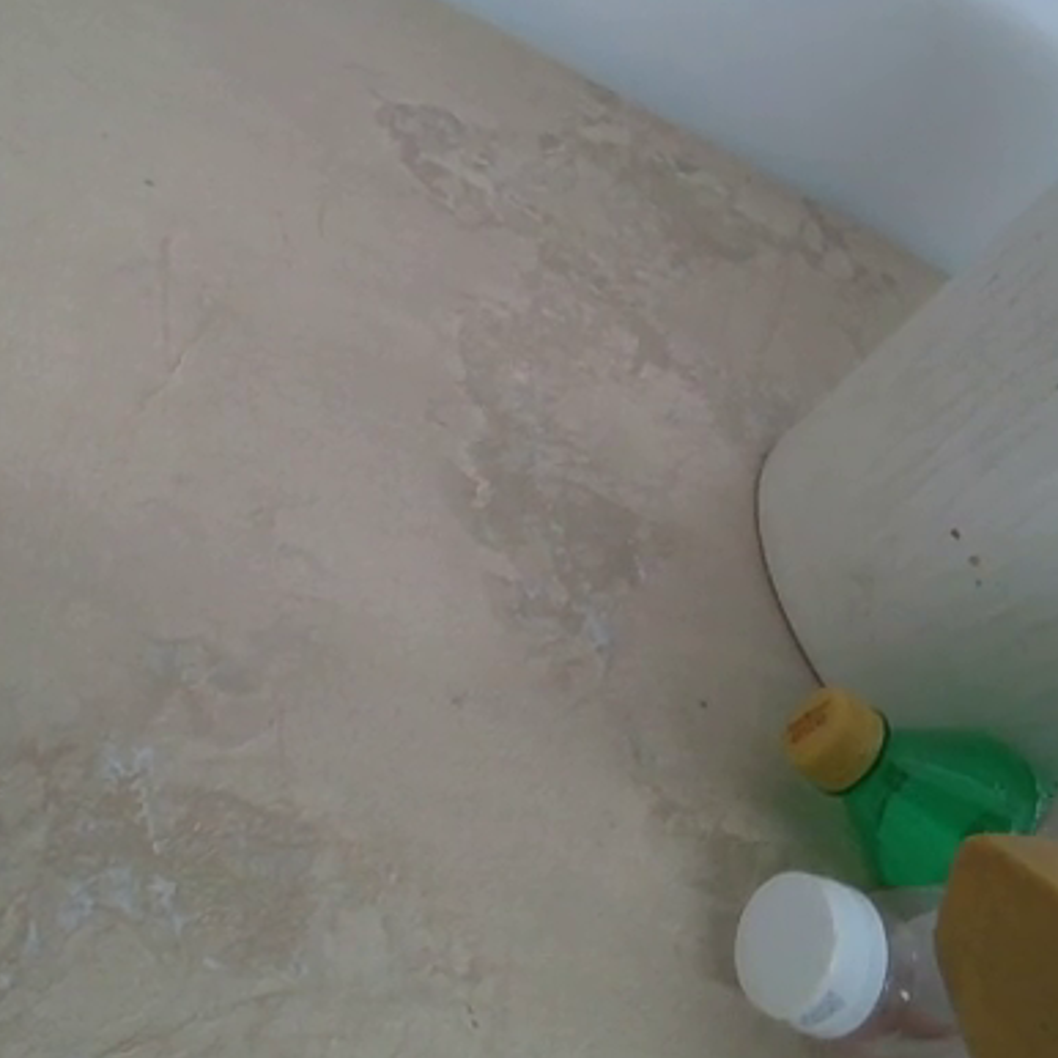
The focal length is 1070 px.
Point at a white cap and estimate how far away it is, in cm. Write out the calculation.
Position in the image: (812, 938)
Endpoints: (737, 929), (886, 979)
Span in pixels = √((886 − 737)² + (979 − 929)²) = 157 px
Physical span ≈ 4.1 cm
Distance from the camera = focal length × physical span / span in pixels = 1070 × 4.1 / 157 = 27.9 cm
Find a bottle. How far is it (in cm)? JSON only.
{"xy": [914, 788], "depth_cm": 34.4}
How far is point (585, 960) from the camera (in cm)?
29.5
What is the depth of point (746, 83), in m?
0.654
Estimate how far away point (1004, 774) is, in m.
0.342
